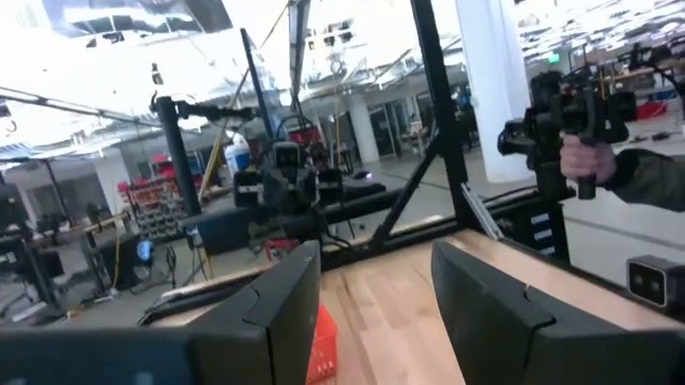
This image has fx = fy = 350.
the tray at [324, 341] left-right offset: 0.035 meters left
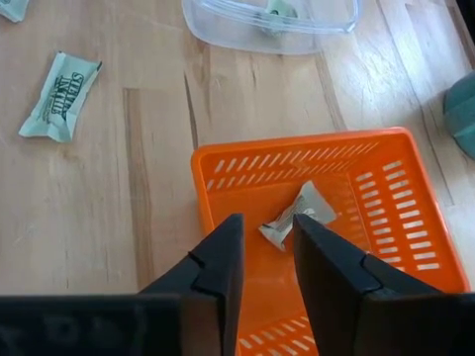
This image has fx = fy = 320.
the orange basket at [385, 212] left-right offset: 0.091 meters right
